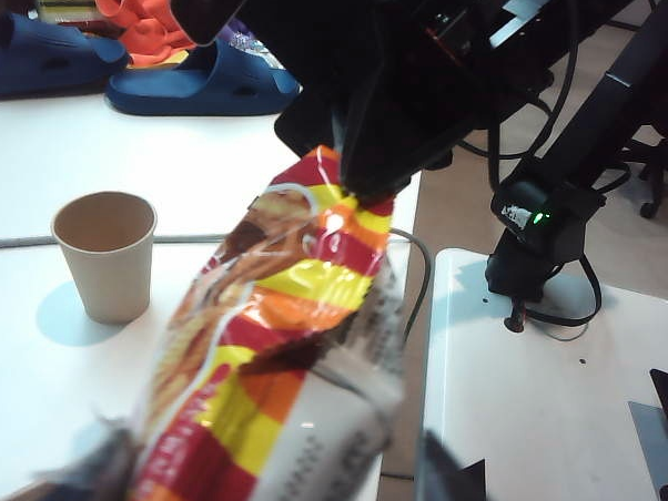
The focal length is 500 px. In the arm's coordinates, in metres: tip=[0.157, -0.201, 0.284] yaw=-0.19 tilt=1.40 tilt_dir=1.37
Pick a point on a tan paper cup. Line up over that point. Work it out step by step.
Tan paper cup: at (102, 229)
Going straight down, the gripper lands at: (273, 448)
Error right in the picture: about -0.164 m
Error up in the picture: about 0.284 m
Picture right, in the arm's axes = (cos(yaw), sin(yaw)) = (cos(-0.19), sin(-0.19)) = (0.982, -0.189)
Picture up, in the arm's axes = (-sin(yaw), cos(yaw)) = (0.189, 0.982)
Move = error right * picture right + error up * picture up = -0.164 * (0.982, -0.189) + 0.284 * (0.189, 0.982) = (-0.107, 0.310) m
Target = tip + move = (0.157, -0.201) + (-0.107, 0.310) = (0.050, 0.109) m
Length of the move = sqrt((-0.107)^2 + 0.310^2) = 0.328 m
Lined up before moving (within 0.02 m)? 0.328 >= 0.02, so no
